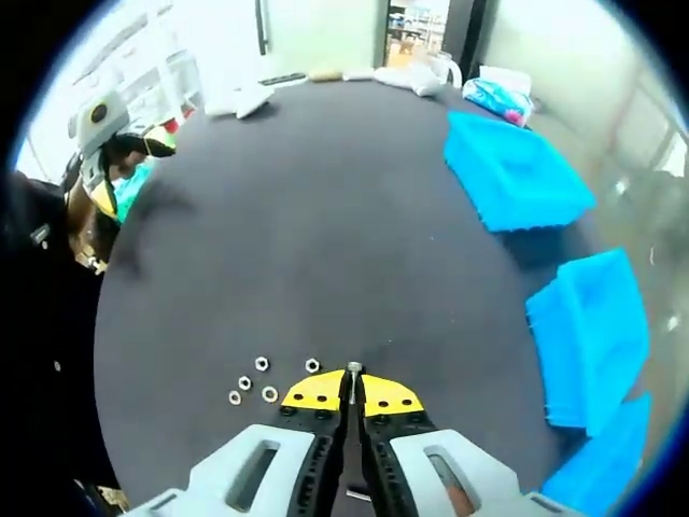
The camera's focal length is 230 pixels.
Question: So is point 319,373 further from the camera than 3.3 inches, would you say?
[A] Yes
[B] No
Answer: [A] Yes

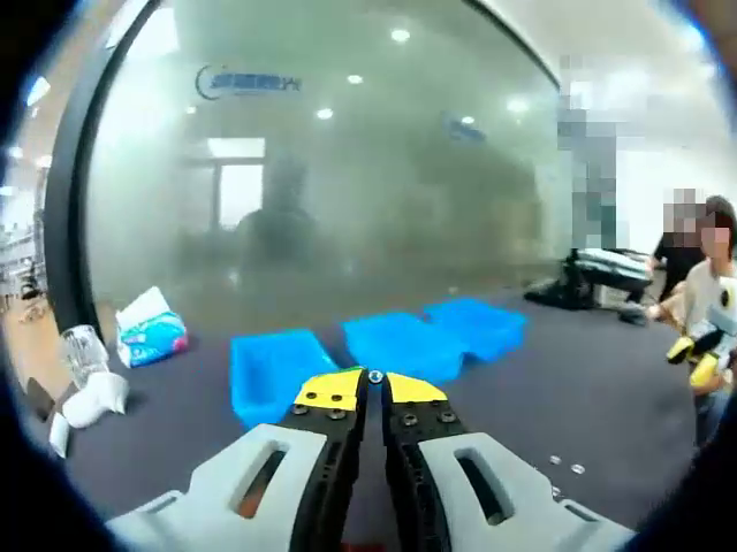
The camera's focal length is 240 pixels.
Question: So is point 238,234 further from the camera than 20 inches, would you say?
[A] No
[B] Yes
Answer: [A] No

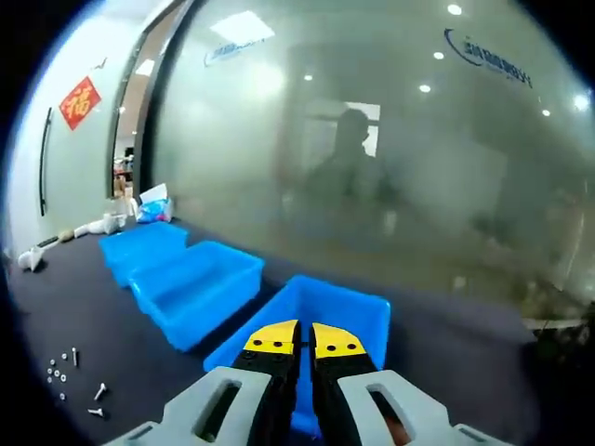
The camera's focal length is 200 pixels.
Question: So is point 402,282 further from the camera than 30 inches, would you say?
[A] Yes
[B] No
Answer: [B] No

